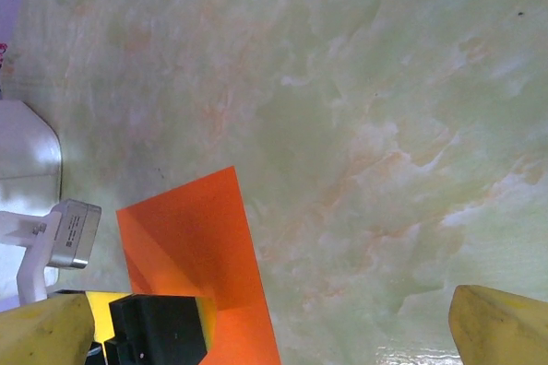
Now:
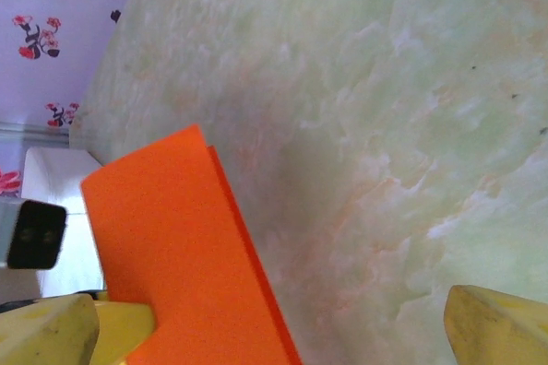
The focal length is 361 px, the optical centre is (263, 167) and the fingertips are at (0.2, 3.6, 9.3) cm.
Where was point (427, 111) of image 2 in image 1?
[451, 70]
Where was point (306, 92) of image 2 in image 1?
[289, 39]
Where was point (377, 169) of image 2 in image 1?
[381, 140]
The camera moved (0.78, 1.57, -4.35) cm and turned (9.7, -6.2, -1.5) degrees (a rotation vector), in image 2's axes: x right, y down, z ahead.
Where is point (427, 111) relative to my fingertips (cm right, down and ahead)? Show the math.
Same point in image 1: (451, 70)
Lens distortion: small
With the camera's turn undone = (451, 70) rotated by (-9.7, 6.2, 1.5) degrees = (499, 135)
Shift in x = 499 − 427 = 72 px
Pixels from centre = 499 − 263 = 236 px
Depth = (focal length × move right − pixels from centre × move ahead) / shift = (361 × 0.78 − 236 × (-4.35)) / 72 = (281.58 − (-1026.6)) / 72 = 1308.18 / 72 = 18.2 cm
Right of the camera = (x − centre x) × depth / focal length = (427 − 263) × 18.2 / 361 = 8.3 cm
Down from the camera = (y − centre y) × depth / focal length = (111 − 167) × 18.2 / 361 = -2.8 cm
From the fingertips = (right, down, depth) − fingertips = (8.3, -2.8, 18.2) − (0.2, 3.6, 9.3) = (8.1, -6.4, 8.9) cm
Between the fingers? no
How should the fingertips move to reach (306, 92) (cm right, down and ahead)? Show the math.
Same point in image 1: (289, 39)
Lens distortion: small
With the camera's turn undone = (289, 39) rotated by (-9.7, 6.2, 1.5) degrees = (329, 104)
Shift in x = 329 − 306 = 23 px
Pixels from centre = 329 − 263 = 66 px
Depth = (focal length × move right − pixels from centre × move ahead) / shift = (361 × 0.78 − 66 × (-4.35)) / 23 = (281.58 − (-287.1)) / 23 = 568.68 / 23 = 24.7 cm
Right of the camera = (x − centre x) × depth / focal length = (306 − 263) × 24.7 / 361 = 2.9 cm
Down from the camera = (y − centre y) × depth / focal length = (92 − 167) × 24.7 / 361 = -5.1 cm
From the fingertips = (right, down, depth) − fingertips = (2.9, -5.1, 24.7) − (0.2, 3.6, 9.3) = (2.7, -8.7, 15.4) cm
Between the fingers? no
